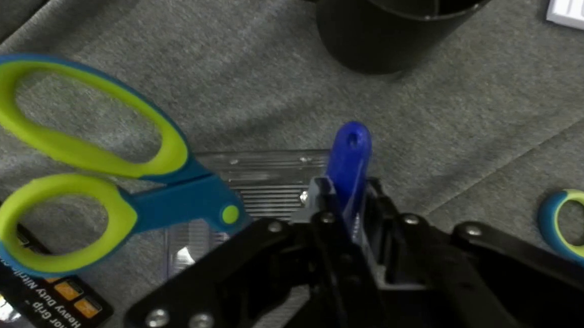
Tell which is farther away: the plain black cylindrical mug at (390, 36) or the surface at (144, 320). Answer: plain black cylindrical mug at (390, 36)
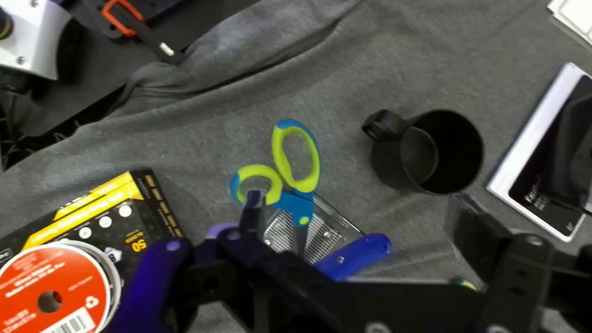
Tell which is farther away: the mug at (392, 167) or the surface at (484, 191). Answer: surface at (484, 191)
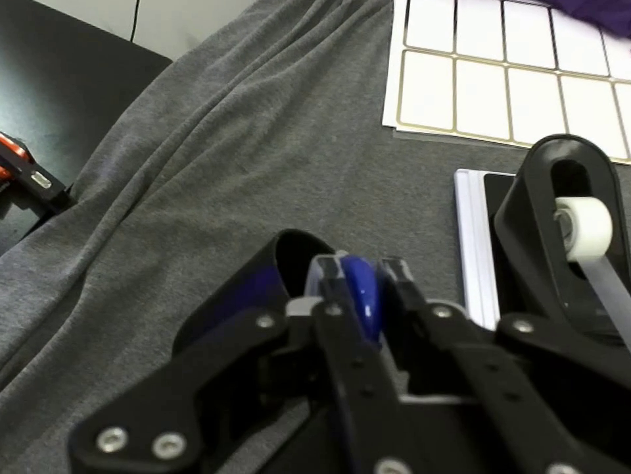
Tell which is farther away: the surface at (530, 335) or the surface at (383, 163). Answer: surface at (383, 163)
